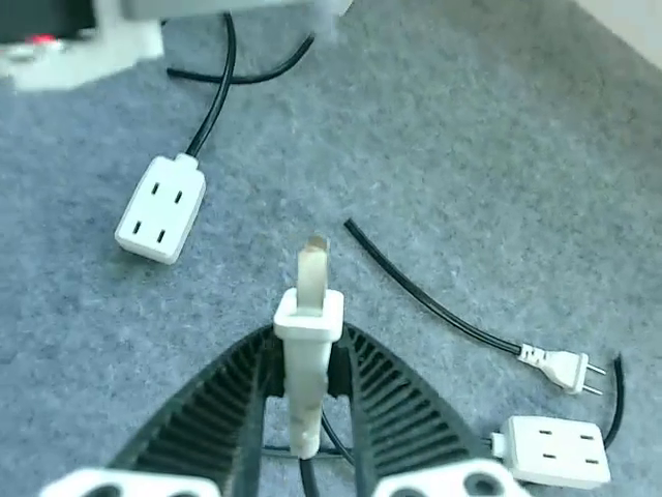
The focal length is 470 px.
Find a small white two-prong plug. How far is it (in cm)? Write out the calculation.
Position in the image: (566, 368)
Edge pixels: (558, 385), (564, 351)
Size in pixels = sqrt((564 - 558)^2 + (385 - 351)^2) = 35 px
Real size ≈ 1.9 cm
Distance = focal length * real size / size in pixels = 470 * 1.9 / 35 = 25.5 cm
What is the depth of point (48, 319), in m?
0.225
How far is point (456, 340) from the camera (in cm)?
27.0
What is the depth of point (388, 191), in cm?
28.9
